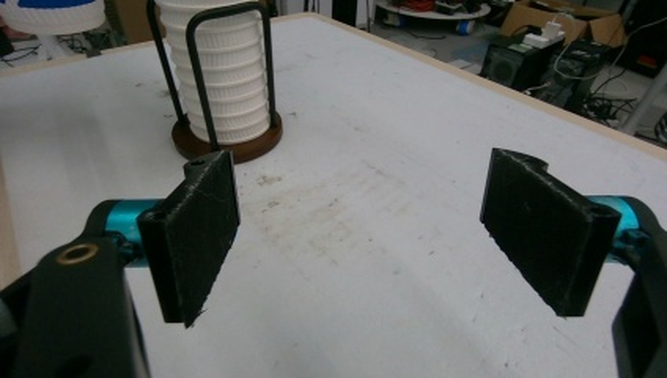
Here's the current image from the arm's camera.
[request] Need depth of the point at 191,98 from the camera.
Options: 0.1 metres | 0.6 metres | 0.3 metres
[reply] 0.3 metres
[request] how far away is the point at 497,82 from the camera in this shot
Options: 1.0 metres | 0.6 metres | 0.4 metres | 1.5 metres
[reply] 1.5 metres
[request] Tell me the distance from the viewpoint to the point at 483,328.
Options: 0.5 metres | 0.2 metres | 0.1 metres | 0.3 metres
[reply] 0.2 metres
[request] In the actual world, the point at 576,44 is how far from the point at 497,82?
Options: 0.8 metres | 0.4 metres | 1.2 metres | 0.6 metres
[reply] 0.4 metres
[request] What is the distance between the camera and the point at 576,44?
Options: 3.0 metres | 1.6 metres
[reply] 1.6 metres
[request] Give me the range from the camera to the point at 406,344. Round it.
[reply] 0.2 metres
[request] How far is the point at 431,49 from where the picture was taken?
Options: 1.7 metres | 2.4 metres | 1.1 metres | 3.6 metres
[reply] 2.4 metres
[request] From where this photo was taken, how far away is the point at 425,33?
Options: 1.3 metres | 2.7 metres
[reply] 2.7 metres
